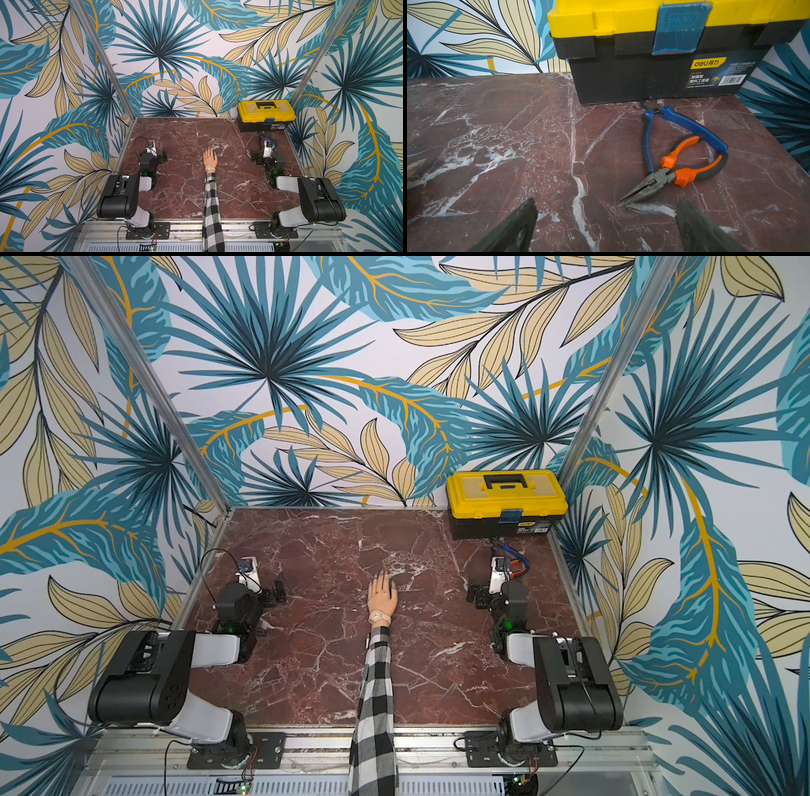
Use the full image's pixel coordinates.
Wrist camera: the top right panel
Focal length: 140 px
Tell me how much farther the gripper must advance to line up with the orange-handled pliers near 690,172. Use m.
0.072 metres.
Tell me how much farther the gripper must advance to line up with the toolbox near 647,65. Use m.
0.193 metres.
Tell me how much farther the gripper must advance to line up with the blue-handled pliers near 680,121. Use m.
0.159 metres.
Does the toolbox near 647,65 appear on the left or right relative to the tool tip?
Right.
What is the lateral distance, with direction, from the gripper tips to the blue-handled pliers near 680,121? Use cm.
Right 12.7 centimetres.
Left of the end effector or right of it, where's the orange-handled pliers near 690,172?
Right.
